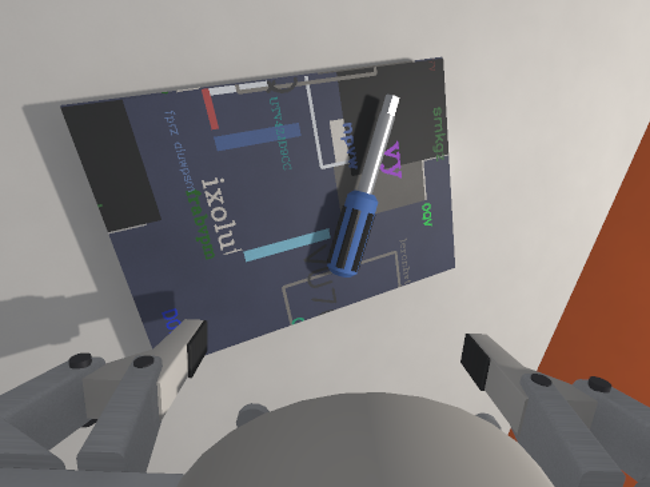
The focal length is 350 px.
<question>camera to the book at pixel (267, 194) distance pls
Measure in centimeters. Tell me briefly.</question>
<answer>The distance from the camera to the book at pixel (267, 194) is 18.5 centimeters.</answer>
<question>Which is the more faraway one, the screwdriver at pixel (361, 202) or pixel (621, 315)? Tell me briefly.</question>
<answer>As for the screwdriver at pixel (361, 202) and pixel (621, 315), the farther away is pixel (621, 315).</answer>
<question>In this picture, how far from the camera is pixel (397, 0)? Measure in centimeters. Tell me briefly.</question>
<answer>Along the camera's viewing axis, pixel (397, 0) is 20.7 centimeters out.</answer>
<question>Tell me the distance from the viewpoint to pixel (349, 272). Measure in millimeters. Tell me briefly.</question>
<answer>Along the camera's viewing axis, pixel (349, 272) is 193 millimeters out.</answer>
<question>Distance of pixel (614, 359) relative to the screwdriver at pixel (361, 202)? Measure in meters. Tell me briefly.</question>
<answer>The distance separating the screwdriver at pixel (361, 202) and pixel (614, 359) is roughly 0.500 meters.</answer>
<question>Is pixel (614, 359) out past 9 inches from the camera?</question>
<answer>Yes.</answer>
